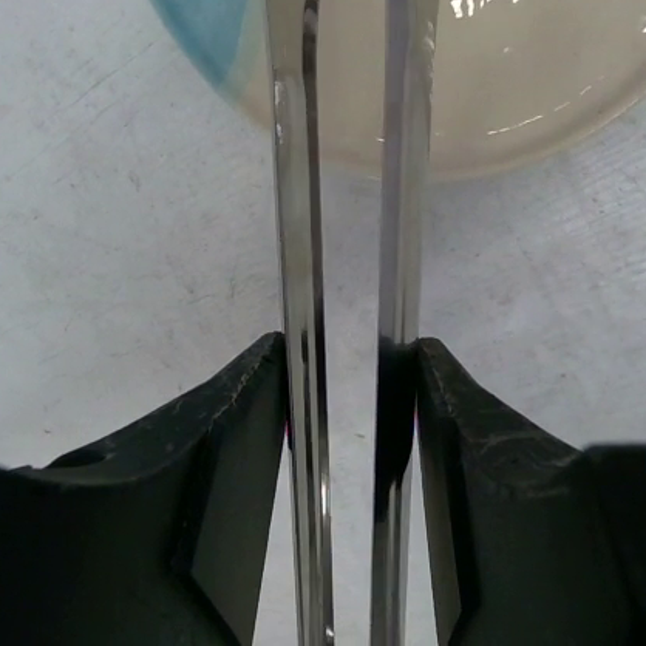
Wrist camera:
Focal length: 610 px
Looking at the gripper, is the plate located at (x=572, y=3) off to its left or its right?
right
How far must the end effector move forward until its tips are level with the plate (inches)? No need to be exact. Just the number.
4
